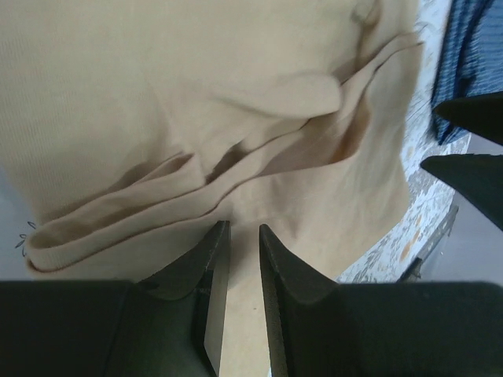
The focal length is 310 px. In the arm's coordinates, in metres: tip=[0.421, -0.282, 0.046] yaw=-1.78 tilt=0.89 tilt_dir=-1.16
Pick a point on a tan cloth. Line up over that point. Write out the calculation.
Tan cloth: pixel (156, 123)
Spot straight below the gripper: (228, 221)
Gap right in the picture ≈ -0.032 m
Gap up in the picture ≈ 0.053 m
Picture right, in the arm's axes = (cos(yaw), sin(yaw)) = (cos(-1.78), sin(-1.78)) = (-0.208, -0.978)
Picture up, in the arm's axes = (-sin(yaw), cos(yaw)) = (0.978, -0.208)
Move = gap right × picture right + gap up × picture up = -0.032 × (-0.208, -0.978) + 0.053 × (0.978, -0.208) = (0.058, 0.020) m
Target = tip + move = (0.421, -0.282) + (0.058, 0.020) = (0.479, -0.262) m
Distance to move = √(0.058² + 0.020²) = 0.061 m
Lined up before the move (within 0.02 m)? 0.061 ≥ 0.02, so no
